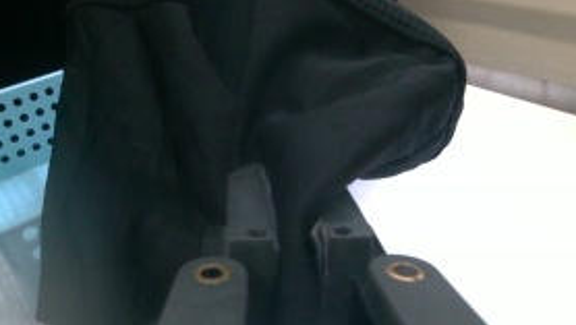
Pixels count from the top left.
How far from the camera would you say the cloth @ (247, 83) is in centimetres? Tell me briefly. Roughly 13.1 centimetres from the viewpoint.
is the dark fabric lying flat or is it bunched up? it's draped and bunched up with loose folds.
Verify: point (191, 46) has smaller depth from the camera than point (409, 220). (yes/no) Yes
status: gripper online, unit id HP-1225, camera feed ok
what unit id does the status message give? HP-1225
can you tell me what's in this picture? a robot gripper is at a piece of dark fabric over a white surface, with part of a light blue perforated basket on the left.
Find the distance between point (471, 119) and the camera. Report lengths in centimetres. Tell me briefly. Around 46.6 centimetres.
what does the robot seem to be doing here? it seems to be handling a piece of dark clothing or cloth with its gripper.
